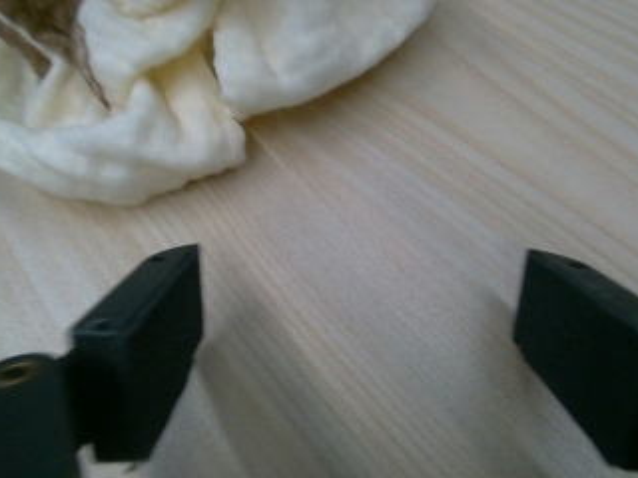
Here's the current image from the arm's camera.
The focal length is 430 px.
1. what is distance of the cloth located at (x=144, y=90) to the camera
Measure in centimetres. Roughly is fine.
11 centimetres.
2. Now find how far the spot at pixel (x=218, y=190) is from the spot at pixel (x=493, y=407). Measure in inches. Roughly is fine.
4 inches.
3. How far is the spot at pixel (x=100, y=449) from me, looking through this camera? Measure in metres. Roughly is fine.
0.06 metres.
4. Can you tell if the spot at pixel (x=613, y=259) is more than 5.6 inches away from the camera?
No.
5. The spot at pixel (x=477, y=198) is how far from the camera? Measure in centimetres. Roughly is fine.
12 centimetres.
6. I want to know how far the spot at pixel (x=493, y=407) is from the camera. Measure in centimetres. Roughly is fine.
10 centimetres.
